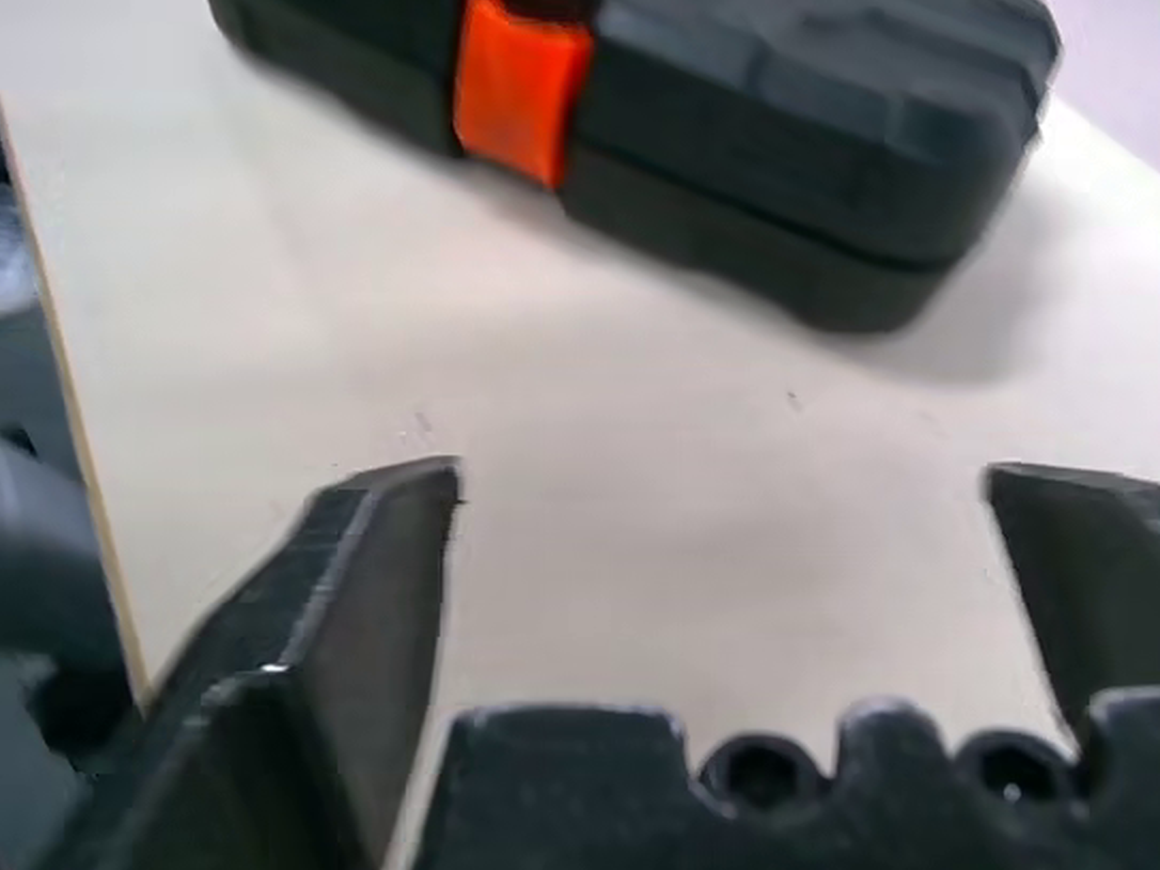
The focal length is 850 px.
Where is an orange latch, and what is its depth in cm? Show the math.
Location: (520, 71)
Edge pixels: (498, 162), (529, 20)
Apparent size = sqrt((529 - 498)**2 + (162 - 20)**2) = 145 px
True size ~ 3.5 cm
Distance = focal length * true size / apparent size = 850 * 3.5 / 145 = 20.5 cm
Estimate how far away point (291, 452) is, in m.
0.167
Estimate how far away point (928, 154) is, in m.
0.188
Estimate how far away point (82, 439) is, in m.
0.158
